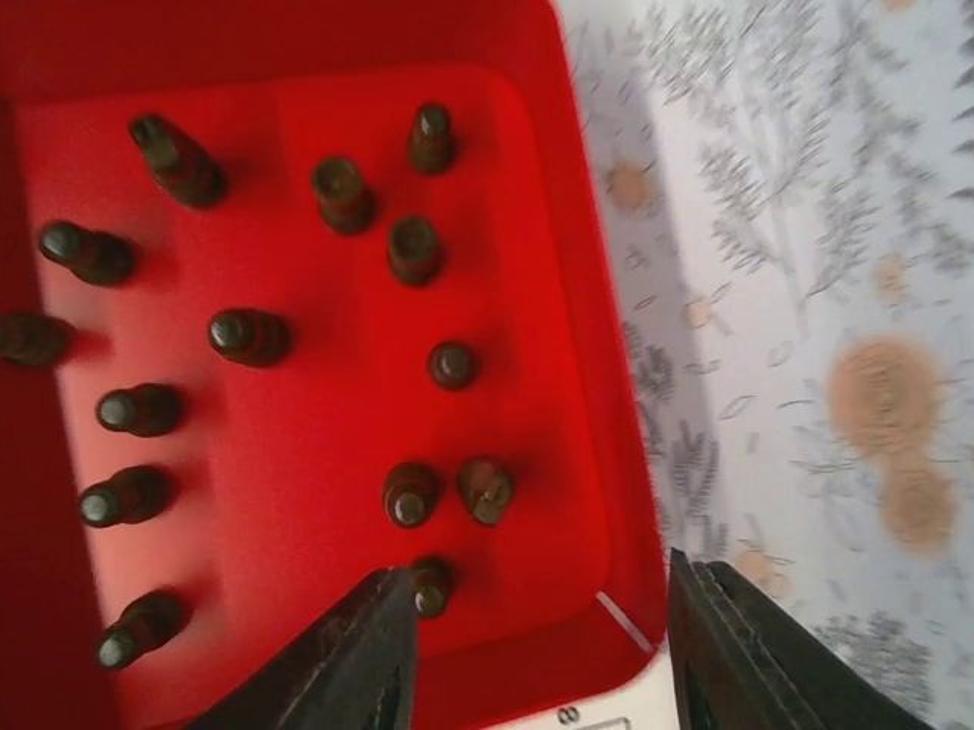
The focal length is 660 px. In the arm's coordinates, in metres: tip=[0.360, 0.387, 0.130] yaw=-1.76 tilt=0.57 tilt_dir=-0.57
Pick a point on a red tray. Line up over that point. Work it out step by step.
Red tray: pixel (291, 82)
Going straight down, the gripper lands at: (492, 525)
Gap right in the picture ~ -0.059 m
Gap up in the picture ~ 0.133 m
Picture right, in the arm's axes = (cos(yaw), sin(yaw)) = (cos(-1.76), sin(-1.76)) = (-0.188, -0.982)
Picture up, in the arm's axes = (-sin(yaw), cos(yaw)) = (0.982, -0.188)
Move = gap right * picture right + gap up * picture up = -0.059 * (-0.188, -0.982) + 0.133 * (0.982, -0.188) = (0.142, 0.033) m
New position = tip + move = (0.360, 0.387) + (0.142, 0.033) = (0.502, 0.420) m
Length of the move = sqrt(0.142**2 + 0.033**2) = 0.146 m
Lined up to begin with (within 0.02 m)? 0.146 >= 0.02, so no
